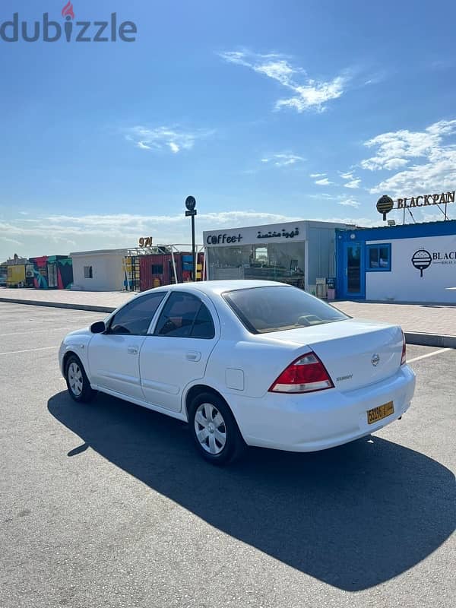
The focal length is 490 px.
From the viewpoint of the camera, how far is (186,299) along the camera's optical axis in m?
4.69

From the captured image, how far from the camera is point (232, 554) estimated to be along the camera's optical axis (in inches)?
113

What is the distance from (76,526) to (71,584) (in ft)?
2.01

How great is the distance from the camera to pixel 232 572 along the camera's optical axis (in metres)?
2.69

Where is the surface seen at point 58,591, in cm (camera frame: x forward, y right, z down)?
(256, -90, 152)

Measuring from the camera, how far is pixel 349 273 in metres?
21.3

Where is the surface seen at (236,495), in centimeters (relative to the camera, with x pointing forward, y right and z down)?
(359, 6, 142)

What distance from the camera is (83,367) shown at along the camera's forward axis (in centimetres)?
591

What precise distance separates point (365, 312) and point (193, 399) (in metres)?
12.0

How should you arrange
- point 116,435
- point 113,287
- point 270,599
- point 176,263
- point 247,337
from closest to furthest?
point 270,599
point 247,337
point 116,435
point 176,263
point 113,287

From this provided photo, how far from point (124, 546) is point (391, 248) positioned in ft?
62.0

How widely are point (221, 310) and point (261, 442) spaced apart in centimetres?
117

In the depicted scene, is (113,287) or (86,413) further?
(113,287)

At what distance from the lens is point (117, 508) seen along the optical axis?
3.45 meters

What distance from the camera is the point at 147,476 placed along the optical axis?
3949 mm

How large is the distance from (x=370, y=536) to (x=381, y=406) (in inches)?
42.6

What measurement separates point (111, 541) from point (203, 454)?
129 centimetres

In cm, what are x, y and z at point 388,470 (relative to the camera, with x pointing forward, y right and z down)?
(397, 131, 136)

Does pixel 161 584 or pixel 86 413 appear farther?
pixel 86 413

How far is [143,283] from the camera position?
3288cm

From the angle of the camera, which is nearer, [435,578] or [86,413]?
[435,578]

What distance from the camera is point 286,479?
3.86 meters

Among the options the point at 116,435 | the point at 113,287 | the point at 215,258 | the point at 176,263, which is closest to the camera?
the point at 116,435
